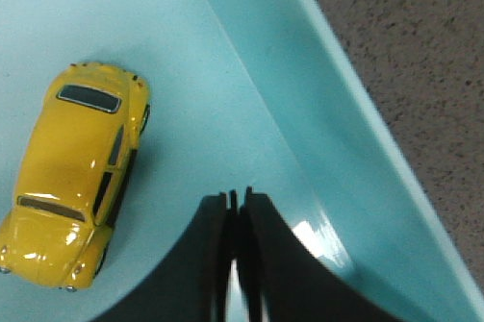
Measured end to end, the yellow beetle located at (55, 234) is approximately 10.3 cm.
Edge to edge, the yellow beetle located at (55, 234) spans 4.4 cm.
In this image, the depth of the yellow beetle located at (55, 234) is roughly 20.4 cm.
